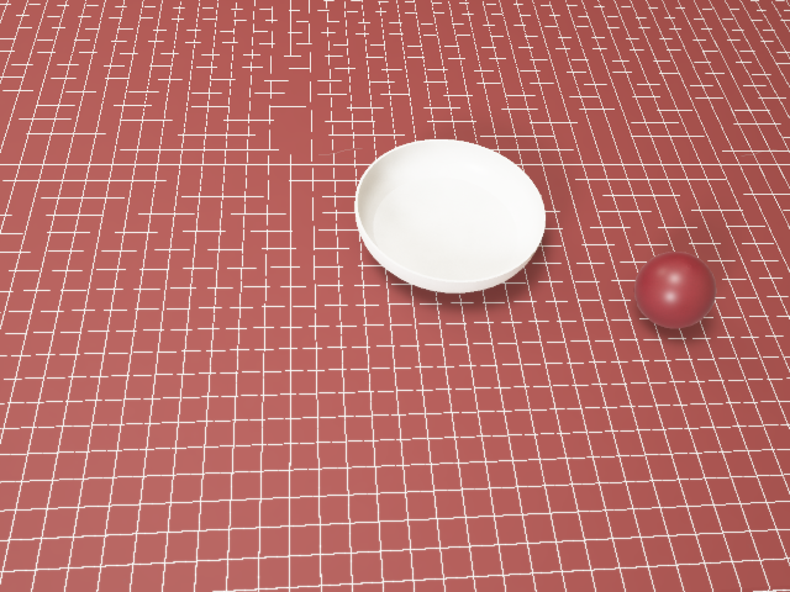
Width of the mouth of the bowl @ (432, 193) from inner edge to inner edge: 3.9 inches
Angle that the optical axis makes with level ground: 54°
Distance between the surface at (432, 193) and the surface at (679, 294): 5.8 inches
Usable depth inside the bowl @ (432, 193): 0.8 inches
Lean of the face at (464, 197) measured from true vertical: 90°
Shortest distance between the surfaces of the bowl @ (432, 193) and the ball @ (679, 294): 2.1 inches
